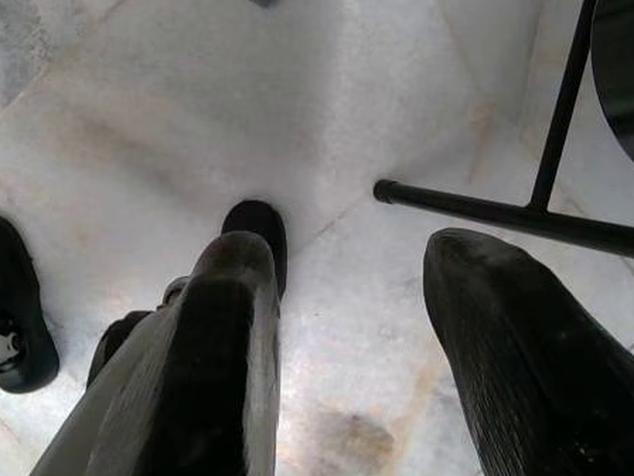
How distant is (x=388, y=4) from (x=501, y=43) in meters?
0.13

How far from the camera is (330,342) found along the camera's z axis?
25.43 inches

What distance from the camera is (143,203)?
61.5 centimetres

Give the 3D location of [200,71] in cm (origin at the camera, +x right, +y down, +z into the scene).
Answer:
(-12.5, -17.8, 59.9)

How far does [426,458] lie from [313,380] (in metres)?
0.16

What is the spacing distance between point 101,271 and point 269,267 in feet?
1.91

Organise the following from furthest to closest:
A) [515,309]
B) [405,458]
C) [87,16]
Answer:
1. [405,458]
2. [87,16]
3. [515,309]

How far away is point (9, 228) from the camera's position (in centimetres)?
61.1

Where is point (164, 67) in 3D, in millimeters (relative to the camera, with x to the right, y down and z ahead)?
(-163, -183, 597)

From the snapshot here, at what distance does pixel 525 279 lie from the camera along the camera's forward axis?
2.97 inches

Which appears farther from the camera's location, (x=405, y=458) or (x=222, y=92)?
(x=405, y=458)

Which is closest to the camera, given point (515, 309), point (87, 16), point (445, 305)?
point (515, 309)

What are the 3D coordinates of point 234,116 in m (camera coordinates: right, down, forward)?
(-0.089, -0.131, 0.606)

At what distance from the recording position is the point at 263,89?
1.981 feet

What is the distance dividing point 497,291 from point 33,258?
64.1cm

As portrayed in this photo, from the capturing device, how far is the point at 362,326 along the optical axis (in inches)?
25.39

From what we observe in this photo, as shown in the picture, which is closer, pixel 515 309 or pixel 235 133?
pixel 515 309

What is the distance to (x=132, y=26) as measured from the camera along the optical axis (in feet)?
1.94

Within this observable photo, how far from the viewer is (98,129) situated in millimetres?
604

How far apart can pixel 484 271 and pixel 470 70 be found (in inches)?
22.82

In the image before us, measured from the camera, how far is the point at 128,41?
59.2cm

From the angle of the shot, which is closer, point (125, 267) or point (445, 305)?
point (445, 305)

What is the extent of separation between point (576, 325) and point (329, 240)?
0.56 m
